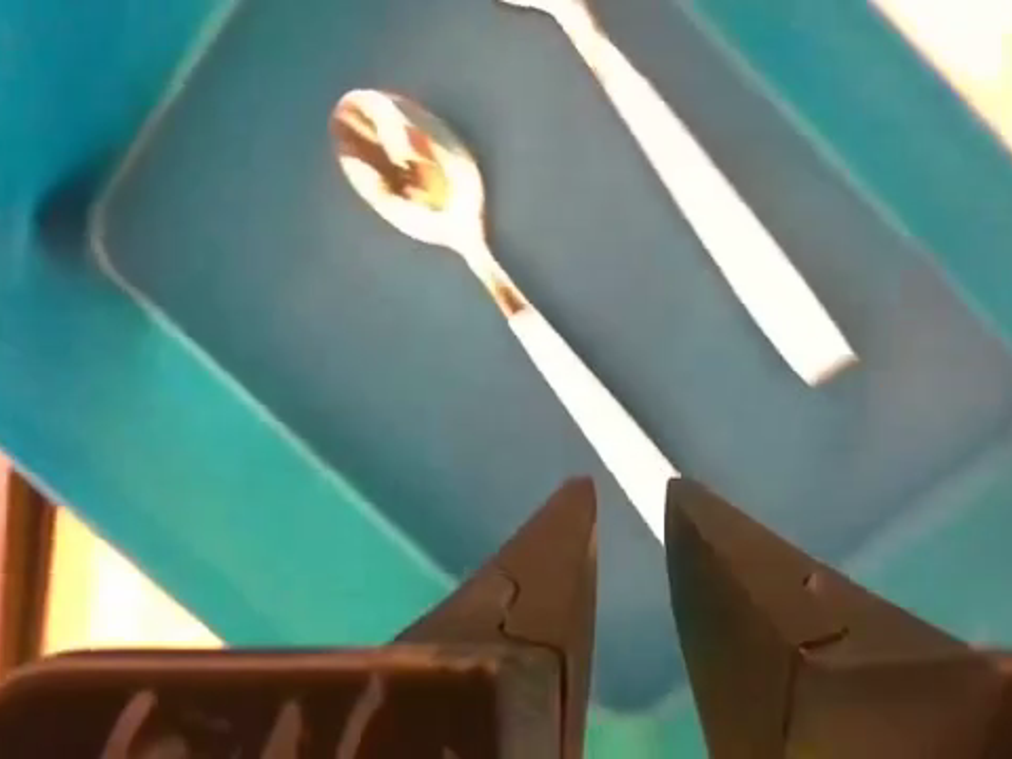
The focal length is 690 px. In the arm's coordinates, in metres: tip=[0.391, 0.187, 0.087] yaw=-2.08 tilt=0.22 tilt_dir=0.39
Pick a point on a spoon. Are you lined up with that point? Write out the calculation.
Spoon: at (405, 159)
Spot straight below the gripper: (658, 388)
Offset right in the picture ≈ -0.068 m
Offset up in the picture ≈ 0.063 m
Picture right, in the arm's axes = (cos(yaw), sin(yaw)) = (cos(-2.08), sin(-2.08)) = (-0.487, -0.873)
Picture up, in the arm's axes = (-sin(yaw), cos(yaw)) = (0.873, -0.487)
Move = offset right * picture right + offset up * picture up = -0.068 * (-0.487, -0.873) + 0.063 * (0.873, -0.487) = (0.088, 0.029) m
Goal = tip + move = (0.391, 0.187) + (0.088, 0.029) = (0.479, 0.216) m
Distance to move = sqrt(0.088^2 + 0.029^2) = 0.093 m
Lined up (within 0.02 m)? 0.093 >= 0.02, so no
